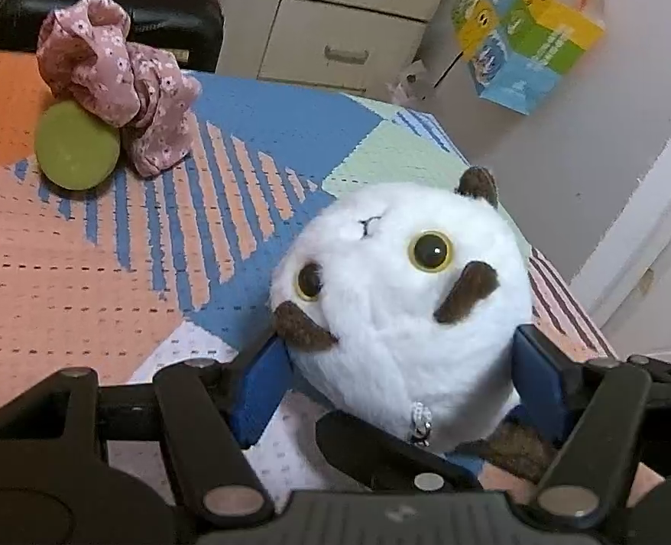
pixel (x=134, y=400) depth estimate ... 96 mm
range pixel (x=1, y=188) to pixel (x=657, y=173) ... 741 mm
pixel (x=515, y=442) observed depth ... 181 mm
